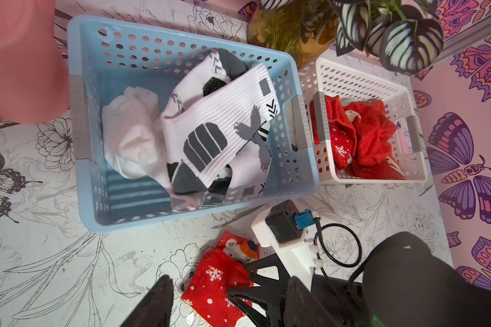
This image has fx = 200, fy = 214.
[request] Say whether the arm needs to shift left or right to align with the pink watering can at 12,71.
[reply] My answer: left.
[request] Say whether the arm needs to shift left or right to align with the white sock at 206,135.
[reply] My answer: left.
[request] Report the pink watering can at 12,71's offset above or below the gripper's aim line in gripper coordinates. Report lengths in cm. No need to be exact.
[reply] Shift 9 cm up.
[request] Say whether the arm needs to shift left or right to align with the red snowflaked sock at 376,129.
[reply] My answer: right.
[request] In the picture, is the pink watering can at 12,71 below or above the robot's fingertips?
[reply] The pink watering can at 12,71 appears above the robot's fingertips in the picture.
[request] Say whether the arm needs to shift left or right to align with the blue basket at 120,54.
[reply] My answer: left.
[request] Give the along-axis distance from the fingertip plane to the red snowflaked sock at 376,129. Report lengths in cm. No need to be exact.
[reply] The red snowflaked sock at 376,129: 32 cm.
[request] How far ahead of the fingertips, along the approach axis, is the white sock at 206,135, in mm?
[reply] That'd be 175 mm.
